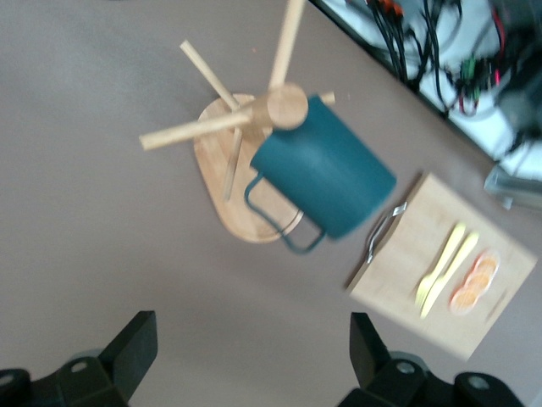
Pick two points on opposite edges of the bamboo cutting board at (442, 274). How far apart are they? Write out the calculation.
Real size ≈ 24.5 cm
Endpoints: (407, 327), (482, 215)
Apparent size = √((482 - 407)² + (327 - 215)²) = 135 px
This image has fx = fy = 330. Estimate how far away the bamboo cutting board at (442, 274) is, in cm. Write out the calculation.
Distance from the camera = focal length × real size / apparent size = 330 × 24.5 / 135 = 59.9 cm
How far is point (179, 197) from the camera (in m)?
0.468
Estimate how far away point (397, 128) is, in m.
0.528
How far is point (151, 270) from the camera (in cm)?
48.0
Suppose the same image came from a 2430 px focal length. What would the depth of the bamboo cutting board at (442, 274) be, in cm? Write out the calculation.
Distance from the camera = focal length × real size / apparent size = 2430 × 24.5 / 135 = 441.0 cm
